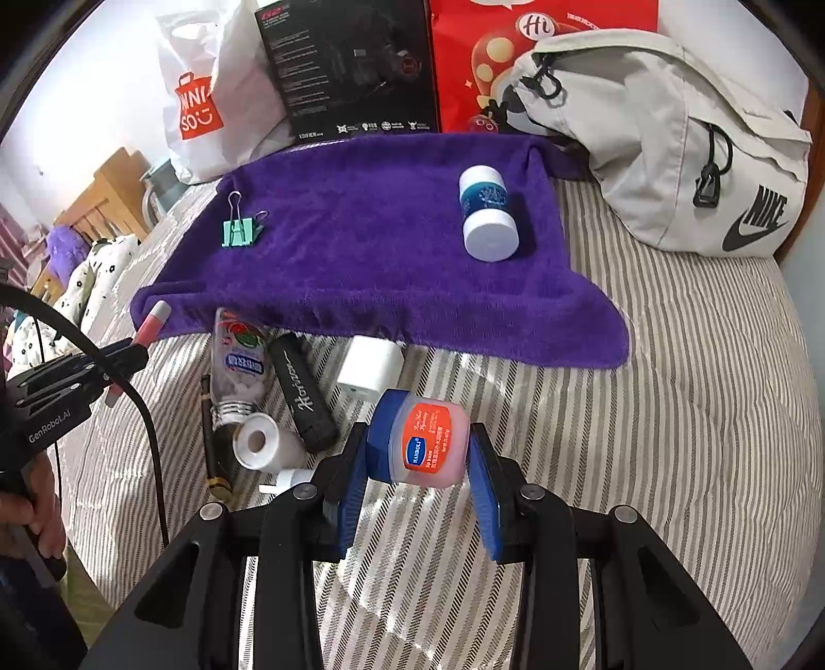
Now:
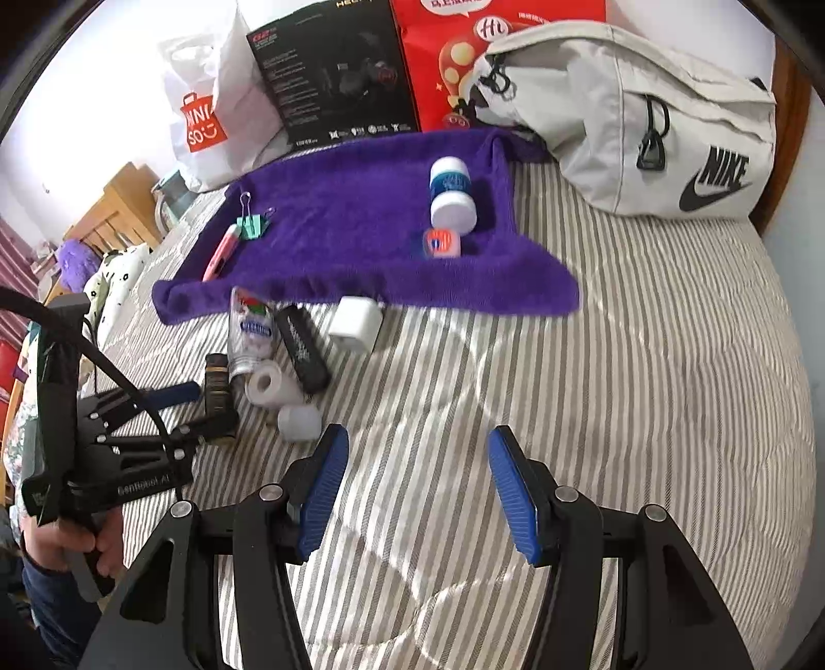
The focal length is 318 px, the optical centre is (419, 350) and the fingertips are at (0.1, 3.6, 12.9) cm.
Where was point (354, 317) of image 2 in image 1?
[371, 365]
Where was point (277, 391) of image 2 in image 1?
[272, 454]
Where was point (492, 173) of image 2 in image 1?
[528, 187]
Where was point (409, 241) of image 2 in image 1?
[431, 262]
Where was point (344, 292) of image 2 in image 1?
[358, 328]
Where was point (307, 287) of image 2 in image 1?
[309, 316]
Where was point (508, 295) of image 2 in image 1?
[560, 344]
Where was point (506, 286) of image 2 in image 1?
[559, 335]
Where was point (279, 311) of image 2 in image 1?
[273, 339]
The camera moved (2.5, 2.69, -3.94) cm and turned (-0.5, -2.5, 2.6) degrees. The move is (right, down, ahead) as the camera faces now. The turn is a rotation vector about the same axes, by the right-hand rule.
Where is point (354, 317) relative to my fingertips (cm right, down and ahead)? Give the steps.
Same point in image 1: (371, 365)
Lens distortion: small
Corrected for the turn = (371, 365) rotated by (0.5, 2.5, -2.6) degrees = (386, 364)
Shift in y = 364 - 317 = 47 px
Pixels from centre = 364 - 350 = 14 px
Depth = (focal length * move down - pixels from centre * move ahead) / shift = (318 * 2.69 - 14 * (-3.94)) / 47 = (855.42 - (-55.16)) / 47 = 910.58 / 47 = 19.4 cm
Right of the camera = (x - centre x) * depth / focal length = (354 - 419) * 19.4 / 318 = -4.0 cm
Down from the camera = (y - centre y) * depth / focal length = (317 - 350) * 19.4 / 318 = -2.0 cm
Offset = (right, down, depth) - fingertips = (-4.0, -2.0, 19.4) - (0.1, 3.6, 12.9) = (-4.1, -5.6, 6.5) cm
If I closed now, would that point be between the fingertips? no
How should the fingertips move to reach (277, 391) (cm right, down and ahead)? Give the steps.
Same point in image 1: (272, 454)
Lens distortion: too large to triangulate
Depth by eye ~ 17.9 cm
Right of the camera ~ -8.7 cm
Down from the camera ~ 2.5 cm
Offset = (right, down, depth) - fingertips = (-8.7, 2.5, 17.9) - (0.1, 3.6, 12.9) = (-8.8, -1.1, 5.0) cm
If I closed now, would that point be between the fingertips? no
